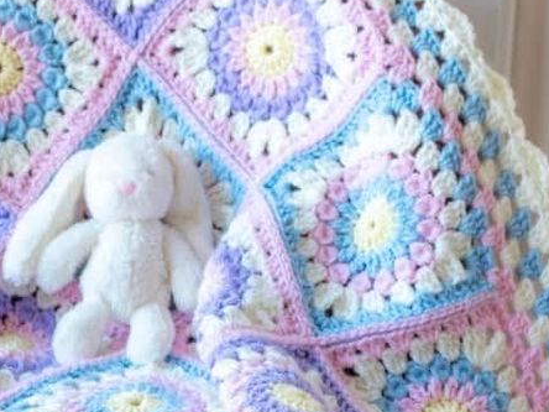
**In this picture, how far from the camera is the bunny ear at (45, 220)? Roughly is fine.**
155 cm

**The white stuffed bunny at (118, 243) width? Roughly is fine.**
14 cm

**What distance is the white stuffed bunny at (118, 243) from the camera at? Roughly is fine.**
154 cm

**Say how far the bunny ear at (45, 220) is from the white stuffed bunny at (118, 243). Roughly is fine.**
6 cm

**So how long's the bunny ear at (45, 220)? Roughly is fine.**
12 cm

